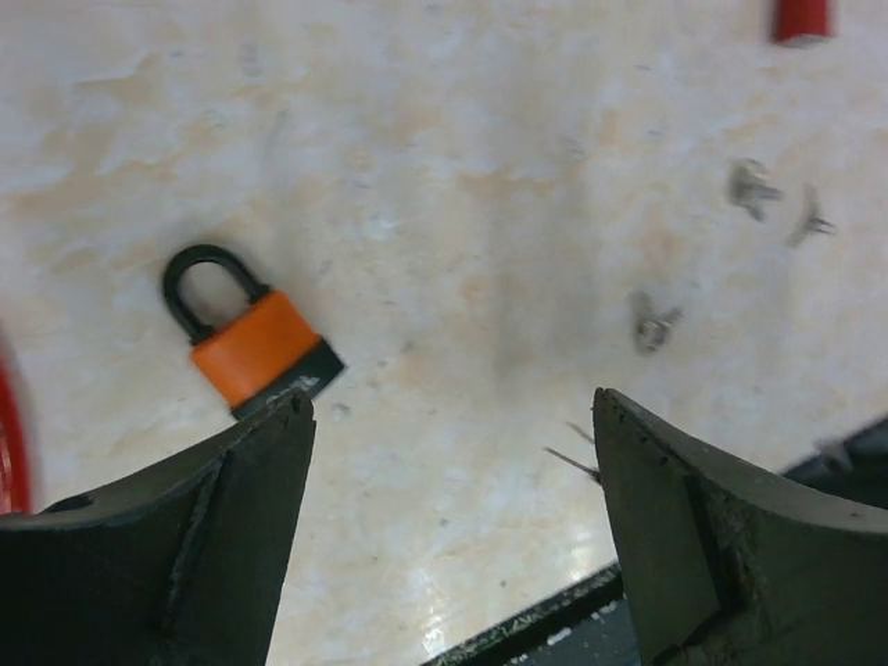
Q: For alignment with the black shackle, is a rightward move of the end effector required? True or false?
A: False.
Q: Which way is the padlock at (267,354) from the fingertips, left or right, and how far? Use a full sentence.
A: Centering the tool tip on the padlock at (267,354) calls for a sideways translation of 7.0 centimetres left.
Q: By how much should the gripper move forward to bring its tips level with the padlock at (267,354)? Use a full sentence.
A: In the gripper's forward direction, the gap from the tips to the padlock at (267,354) measures 4.2 centimetres.
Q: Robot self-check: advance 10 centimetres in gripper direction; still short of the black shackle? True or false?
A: False.
